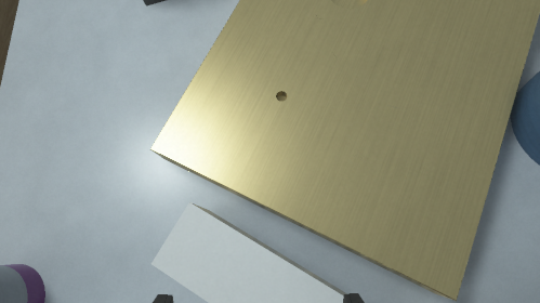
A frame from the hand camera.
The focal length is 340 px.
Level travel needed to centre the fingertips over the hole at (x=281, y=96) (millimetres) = 105
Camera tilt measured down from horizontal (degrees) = 75
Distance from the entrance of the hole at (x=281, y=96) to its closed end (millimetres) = 7
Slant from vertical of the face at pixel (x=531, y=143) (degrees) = 8
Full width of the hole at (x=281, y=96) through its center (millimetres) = 7
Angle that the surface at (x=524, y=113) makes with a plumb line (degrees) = 7
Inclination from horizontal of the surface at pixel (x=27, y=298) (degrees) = 89
